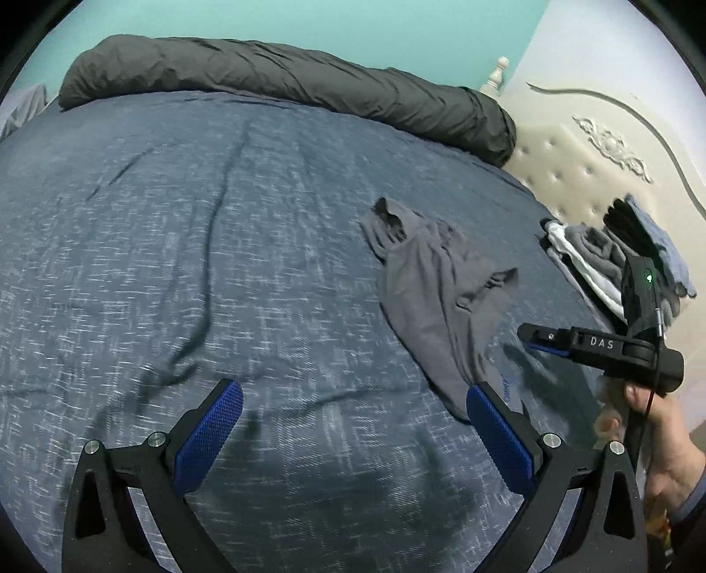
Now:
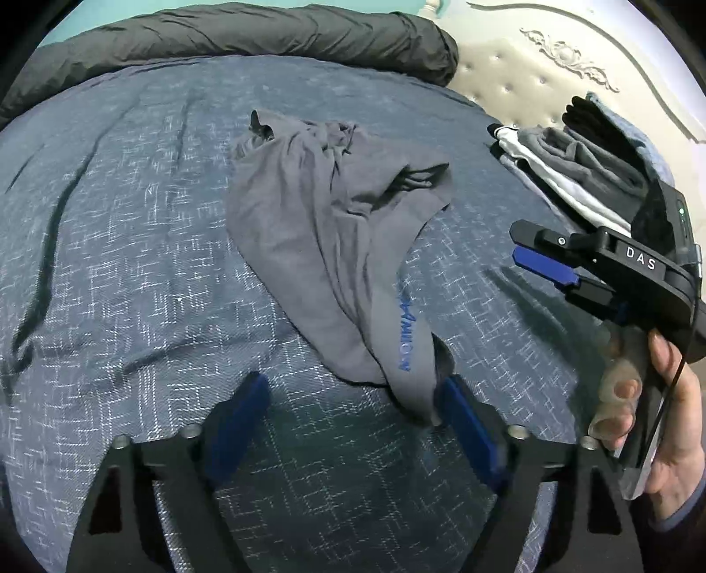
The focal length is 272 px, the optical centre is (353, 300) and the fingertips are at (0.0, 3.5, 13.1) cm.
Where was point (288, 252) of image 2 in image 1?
[431, 333]
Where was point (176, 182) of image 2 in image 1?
[330, 251]
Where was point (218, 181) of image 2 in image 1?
[364, 259]
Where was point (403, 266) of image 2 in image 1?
[488, 348]
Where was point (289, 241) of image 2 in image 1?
[431, 325]
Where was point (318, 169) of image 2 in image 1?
[446, 271]
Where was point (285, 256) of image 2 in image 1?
[429, 336]
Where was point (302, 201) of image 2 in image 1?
[438, 296]
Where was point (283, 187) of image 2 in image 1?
[424, 282]
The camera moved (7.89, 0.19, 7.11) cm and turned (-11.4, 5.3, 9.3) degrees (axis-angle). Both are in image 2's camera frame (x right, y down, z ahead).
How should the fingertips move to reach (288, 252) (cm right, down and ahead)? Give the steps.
In image 1: (431, 333)
Lens distortion: small
Without the rotation = (431, 333) rotated by (11.4, -5.3, -9.3) degrees = (404, 268)
Shift in x = 404 - 288 = 116 px
Pixels from centre = 404 - 353 = 51 px
Depth = (focal length * move right - pixels from centre * move ahead) / shift = (272 * 7.89 - 51 * 7.11) / 116 = (2146.08 - 362.61) / 116 = 1783.47 / 116 = 15.4 cm
Right of the camera = (x - centre x) * depth / focal length = (288 - 353) * 15.4 / 272 = -3.7 cm
Down from the camera = (y - centre y) * depth / focal length = (252 - 300) * 15.4 / 272 = -2.7 cm
From the fingertips = (right, down, depth) - fingertips = (-3.7, -2.7, 15.4) - (0.0, 3.5, 13.1) = (-3.7, -6.2, 2.3) cm
Would the fingertips close on that exact spot? no
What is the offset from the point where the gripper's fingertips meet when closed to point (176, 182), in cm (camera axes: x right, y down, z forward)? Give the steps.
In image 1: (330, 251)
Lens distortion: too large to triangulate
Estimated depth ≈ 15.9 cm
Right of the camera ≈ -13.4 cm
Down from the camera ≈ -8.9 cm
From the fingertips = (right, down, depth) - fingertips = (-13.4, -8.9, 15.9) - (0.0, 3.5, 13.1) = (-13.4, -12.4, 2.8) cm
Would the fingertips close on that exact spot? no
